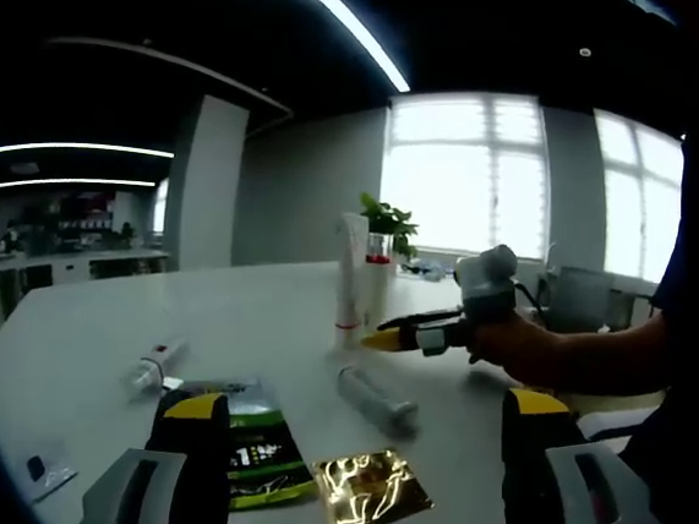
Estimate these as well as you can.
**Determine the distance from the tube @ (353,282) to point (175,137).**
~3.43m

**The potted plant @ (387,227) — depth?**
~1.11m

**Does point (328,168) fall at a range of less than 1m from the camera?**
No

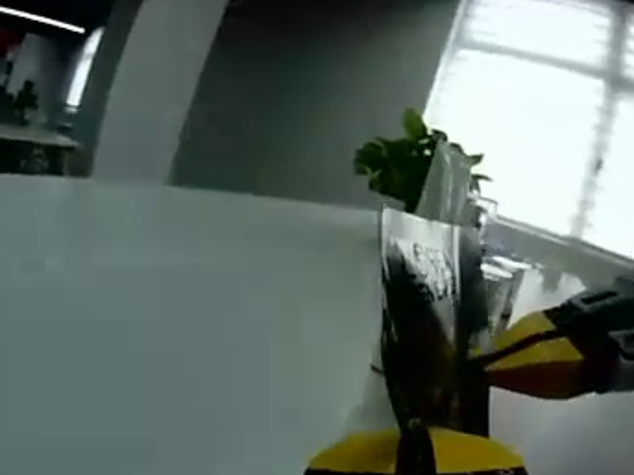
**Determine the distance from point (594,219) to the potted plant @ (407,163).**
~1.65m

**Point (368,409) — depth?**
~0.25m

**Does the potted plant @ (407,163) fall at a range of less than 0.5m from the camera?**
No

